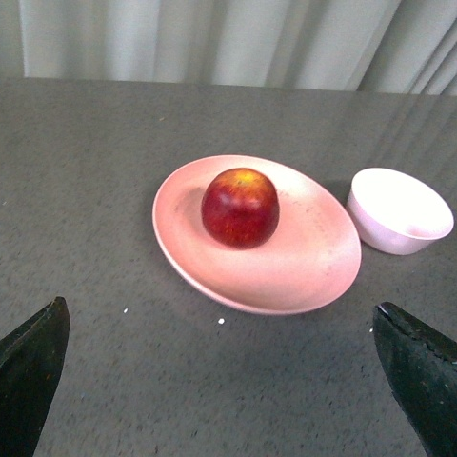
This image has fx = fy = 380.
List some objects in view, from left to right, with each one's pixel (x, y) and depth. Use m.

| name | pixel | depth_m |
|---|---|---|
| red apple | [240, 208] | 0.354 |
| pink oval plate | [312, 257] | 0.402 |
| pink bowl | [394, 212] | 0.474 |

